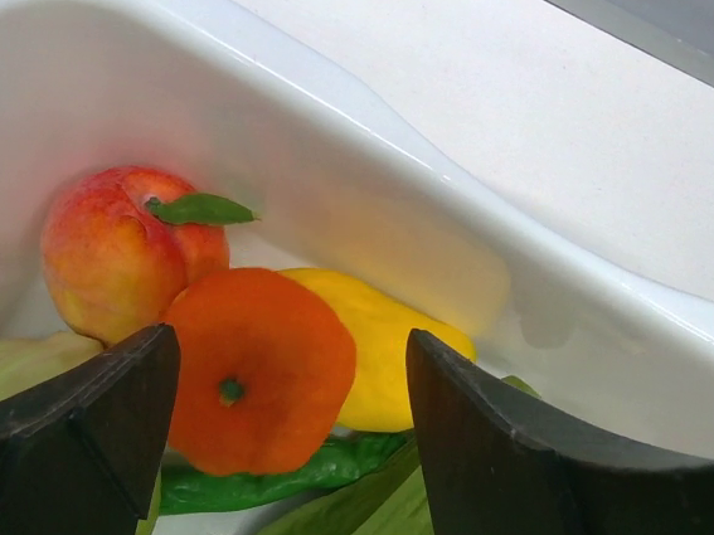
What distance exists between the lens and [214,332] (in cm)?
15.3

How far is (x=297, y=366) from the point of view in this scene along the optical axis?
0.154m

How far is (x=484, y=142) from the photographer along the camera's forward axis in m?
0.313

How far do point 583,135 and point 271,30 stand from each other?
255 mm

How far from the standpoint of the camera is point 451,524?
4.02 inches

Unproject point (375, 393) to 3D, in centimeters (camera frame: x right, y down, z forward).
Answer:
(0.7, 5.3, 22.9)

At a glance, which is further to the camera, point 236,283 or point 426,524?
point 426,524

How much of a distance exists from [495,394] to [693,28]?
14.36 inches

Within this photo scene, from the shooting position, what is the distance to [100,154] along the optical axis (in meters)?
0.191

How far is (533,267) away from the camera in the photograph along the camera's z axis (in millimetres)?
156

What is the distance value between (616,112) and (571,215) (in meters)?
0.073

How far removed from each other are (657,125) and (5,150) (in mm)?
353

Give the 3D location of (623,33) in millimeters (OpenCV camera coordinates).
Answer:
(164, -145, 354)

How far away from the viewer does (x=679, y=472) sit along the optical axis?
0.043 meters

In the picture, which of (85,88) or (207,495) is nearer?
(85,88)

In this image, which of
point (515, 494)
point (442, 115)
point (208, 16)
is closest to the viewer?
point (515, 494)

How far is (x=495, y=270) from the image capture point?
170 millimetres

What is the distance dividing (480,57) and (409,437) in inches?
8.36

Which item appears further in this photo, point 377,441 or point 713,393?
point 377,441

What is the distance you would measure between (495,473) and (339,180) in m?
0.099

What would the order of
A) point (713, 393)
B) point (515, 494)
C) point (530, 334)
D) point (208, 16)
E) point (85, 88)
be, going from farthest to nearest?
point (530, 334)
point (713, 393)
point (85, 88)
point (208, 16)
point (515, 494)

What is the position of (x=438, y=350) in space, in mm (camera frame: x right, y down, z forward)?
(18, 18, 123)

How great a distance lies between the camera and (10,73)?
130 millimetres
